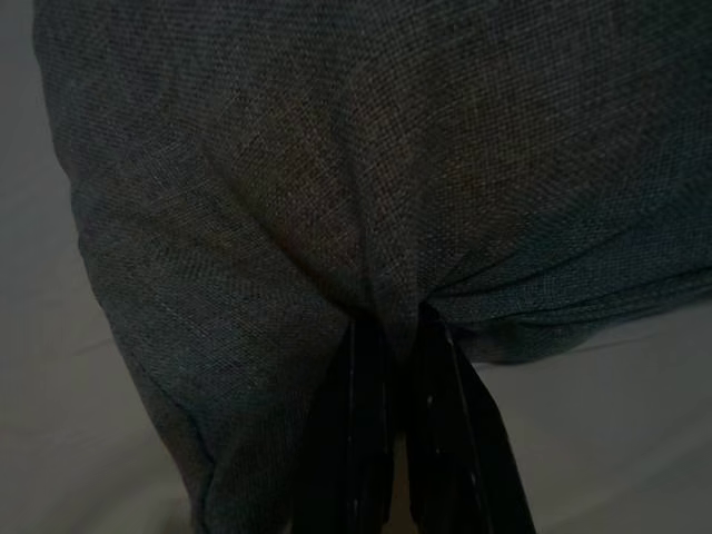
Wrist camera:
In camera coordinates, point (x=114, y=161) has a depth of 9.6 cm.
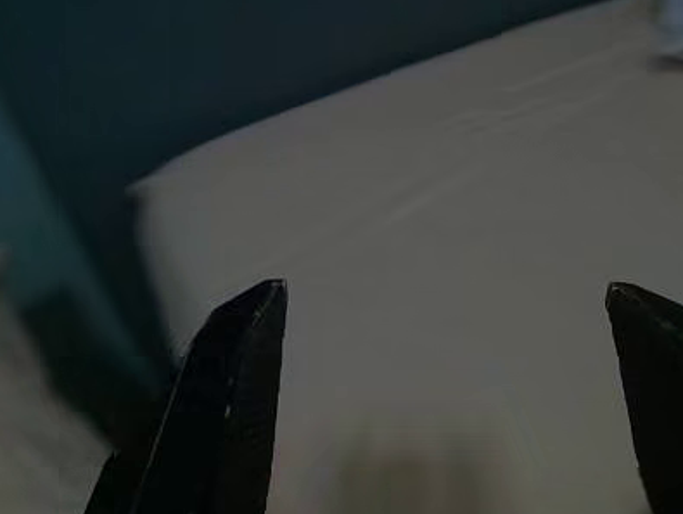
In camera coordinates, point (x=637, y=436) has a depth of 10.0 cm.
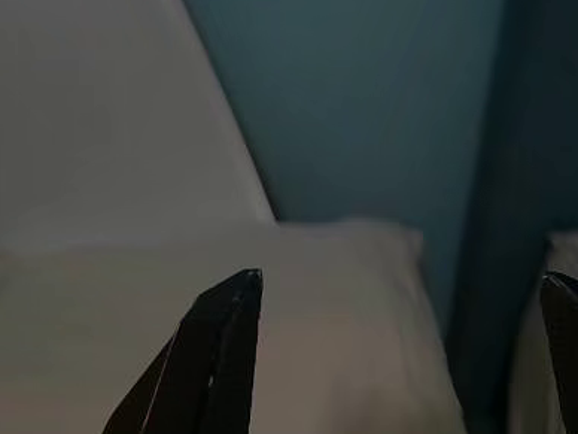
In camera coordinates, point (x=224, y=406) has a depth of 8.4 cm.
